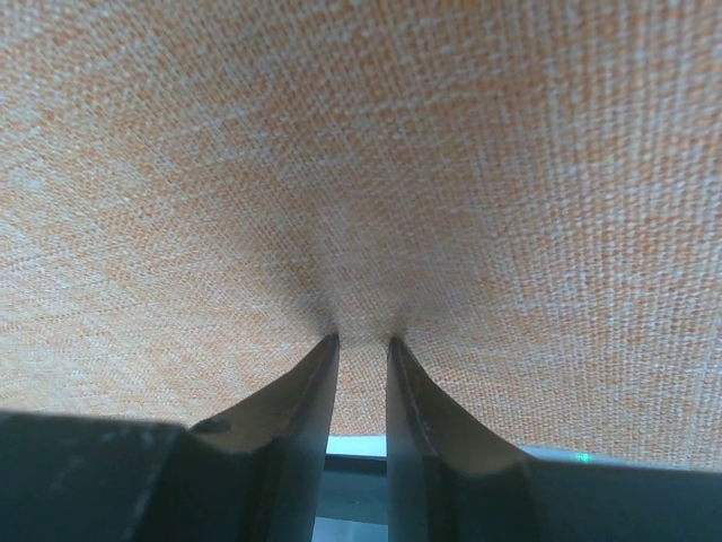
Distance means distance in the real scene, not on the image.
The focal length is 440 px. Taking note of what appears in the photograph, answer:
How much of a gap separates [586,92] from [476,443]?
74 mm

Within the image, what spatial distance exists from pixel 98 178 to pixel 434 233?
0.323ft

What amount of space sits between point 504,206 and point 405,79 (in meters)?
0.042

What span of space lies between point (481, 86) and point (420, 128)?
0.016 m

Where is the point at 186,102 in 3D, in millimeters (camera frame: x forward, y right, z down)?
(100, -43, -40)

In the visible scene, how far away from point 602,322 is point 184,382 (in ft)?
0.617

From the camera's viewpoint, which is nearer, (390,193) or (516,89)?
(516,89)

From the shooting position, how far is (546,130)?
9.6 cm

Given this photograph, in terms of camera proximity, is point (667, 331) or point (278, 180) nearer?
point (278, 180)

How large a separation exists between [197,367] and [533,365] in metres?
0.147

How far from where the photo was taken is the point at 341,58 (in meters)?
0.089

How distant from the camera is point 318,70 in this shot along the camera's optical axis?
0.299ft

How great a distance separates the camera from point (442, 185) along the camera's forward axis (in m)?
0.110

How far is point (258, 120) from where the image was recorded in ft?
0.337

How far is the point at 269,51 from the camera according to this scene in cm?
9.0

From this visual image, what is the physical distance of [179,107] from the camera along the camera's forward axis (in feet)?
0.335

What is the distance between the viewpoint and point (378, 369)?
0.578 ft

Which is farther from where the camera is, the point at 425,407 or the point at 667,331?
the point at 667,331

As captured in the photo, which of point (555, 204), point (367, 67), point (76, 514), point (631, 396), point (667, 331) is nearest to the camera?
point (76, 514)

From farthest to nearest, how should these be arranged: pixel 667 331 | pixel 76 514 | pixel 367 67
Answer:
pixel 667 331, pixel 367 67, pixel 76 514

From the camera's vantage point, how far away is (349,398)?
200mm

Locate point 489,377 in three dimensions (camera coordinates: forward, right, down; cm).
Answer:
(17.3, 4.8, 4.1)

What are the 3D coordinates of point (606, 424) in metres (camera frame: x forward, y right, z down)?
(0.189, 0.105, 0.066)
